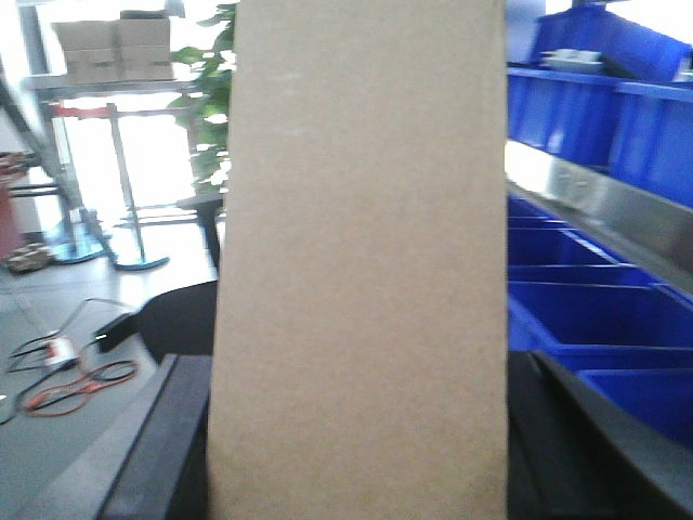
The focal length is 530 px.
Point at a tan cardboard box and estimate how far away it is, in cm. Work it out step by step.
Location: (363, 217)
Opposite edges: (223, 260), (506, 260)
Apparent span = 506 − 223 = 283 px
Real span ≈ 4.6 cm
Depth = focal length × real span ÷ apparent span = 530 × 4.6 ÷ 283 = 8.6 cm
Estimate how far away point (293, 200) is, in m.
0.09
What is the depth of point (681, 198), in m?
0.75
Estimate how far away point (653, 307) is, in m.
1.36
